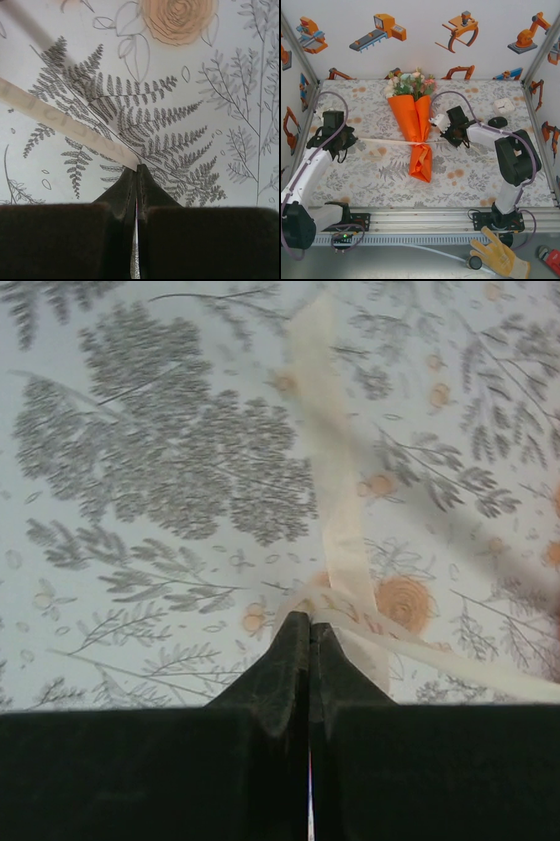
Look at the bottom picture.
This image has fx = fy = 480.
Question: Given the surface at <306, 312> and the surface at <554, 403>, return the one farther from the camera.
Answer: The surface at <554, 403> is farther.

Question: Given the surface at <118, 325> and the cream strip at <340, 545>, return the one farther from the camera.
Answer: The cream strip at <340, 545> is farther.

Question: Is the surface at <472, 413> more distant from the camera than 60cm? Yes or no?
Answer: No.

